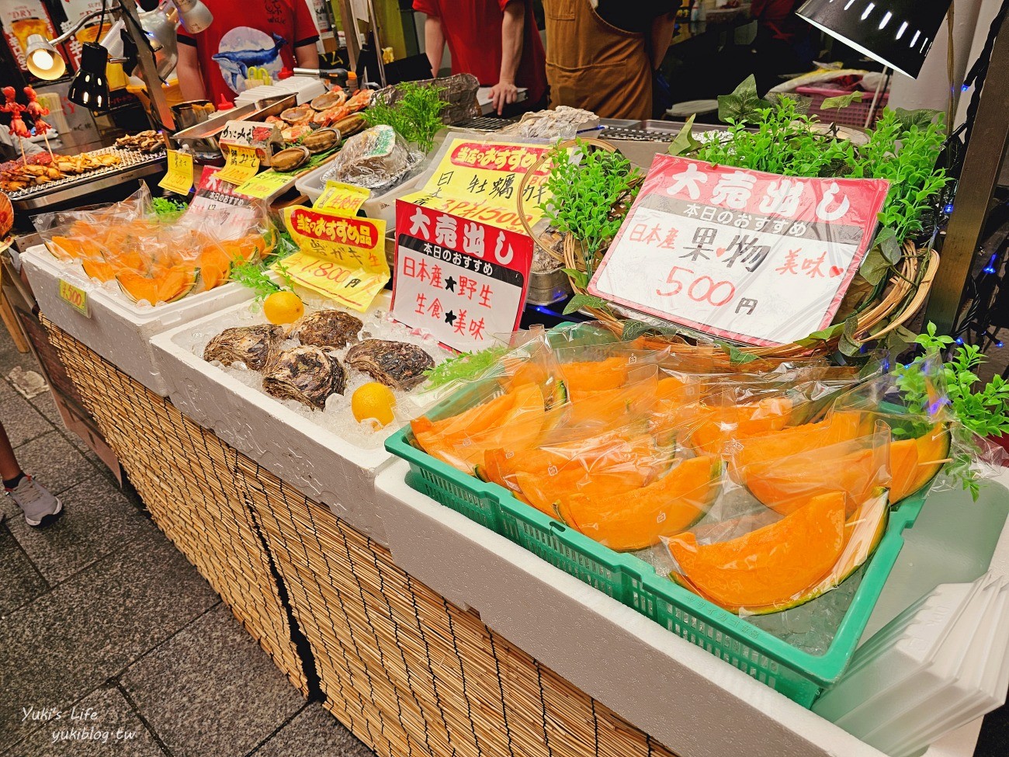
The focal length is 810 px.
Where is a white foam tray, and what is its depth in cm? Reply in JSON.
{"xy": [272, 429], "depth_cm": 112.4}
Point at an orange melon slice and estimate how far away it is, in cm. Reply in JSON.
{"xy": [765, 558], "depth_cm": 74.0}
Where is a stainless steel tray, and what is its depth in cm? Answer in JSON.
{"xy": [91, 180], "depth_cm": 212.2}
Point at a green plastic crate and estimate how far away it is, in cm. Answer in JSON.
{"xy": [656, 586], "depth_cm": 72.7}
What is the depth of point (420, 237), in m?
1.22
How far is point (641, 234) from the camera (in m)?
1.06
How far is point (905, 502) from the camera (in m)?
0.77
